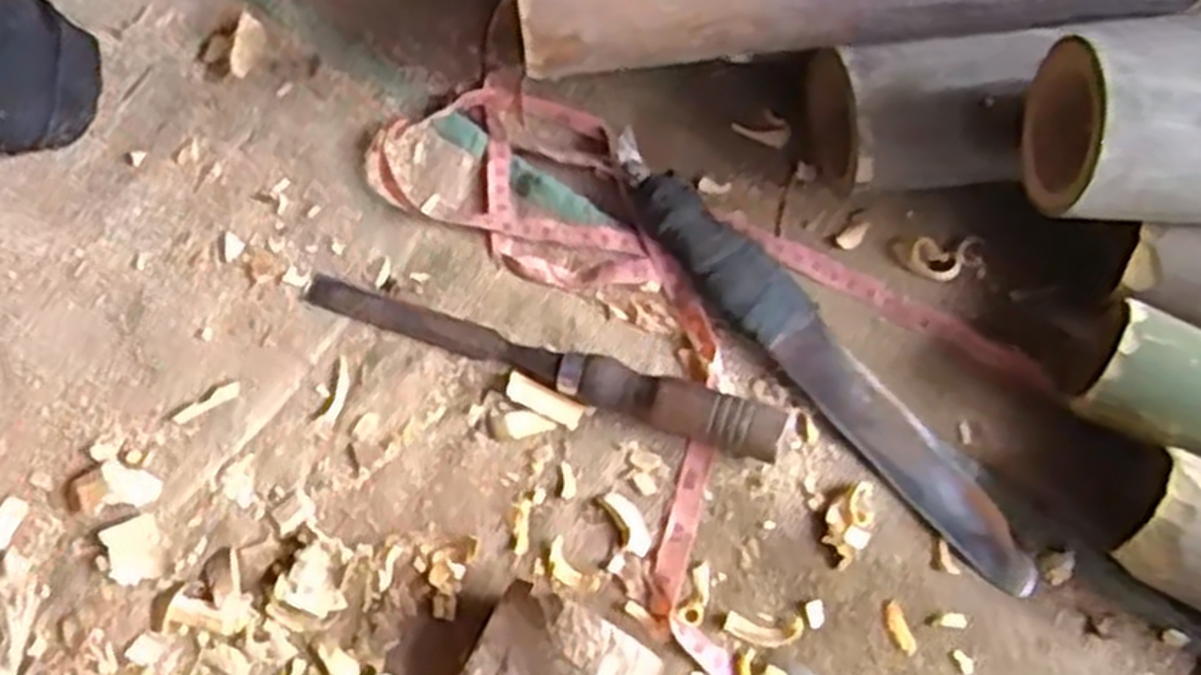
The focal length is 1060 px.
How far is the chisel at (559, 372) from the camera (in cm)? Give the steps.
Opposite edges: (305, 296), (782, 439)
Physical size ≈ 23.2 cm
Size in pixels = √((782 - 305)² + (439 - 296)²) = 498 px
Distance from the camera = focal length · physical size / size in pixels = 1060 · 23.2 / 498 = 49.4 cm
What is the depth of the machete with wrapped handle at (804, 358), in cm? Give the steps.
Opposite edges: (615, 155), (1039, 578)
Physical size ≈ 28.1 cm
Size in pixels = √((1039 - 615)² + (578 - 155)²) = 599 px
Distance from the camera = focal length · physical size / size in pixels = 1060 · 28.1 / 599 = 49.7 cm
